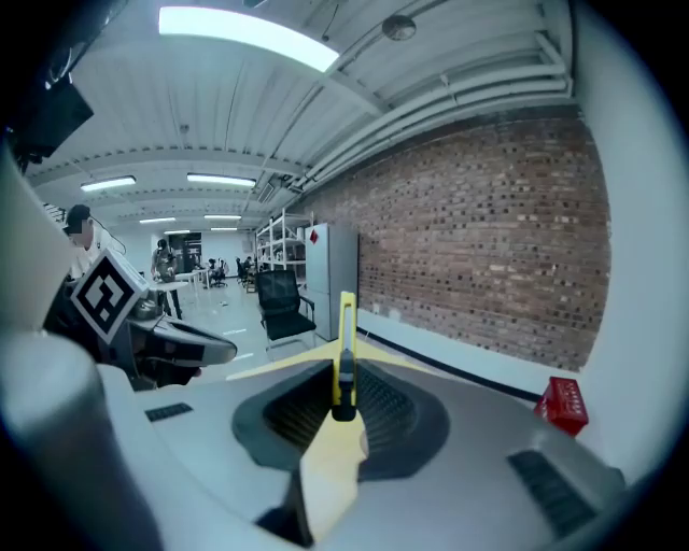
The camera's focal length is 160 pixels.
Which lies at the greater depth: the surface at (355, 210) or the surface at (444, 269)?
surface at (355, 210)
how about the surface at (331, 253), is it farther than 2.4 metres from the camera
No.
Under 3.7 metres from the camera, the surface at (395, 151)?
Yes.
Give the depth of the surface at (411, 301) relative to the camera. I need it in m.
1.70
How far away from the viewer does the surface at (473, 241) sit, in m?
1.18
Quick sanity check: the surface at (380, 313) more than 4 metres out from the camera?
No.
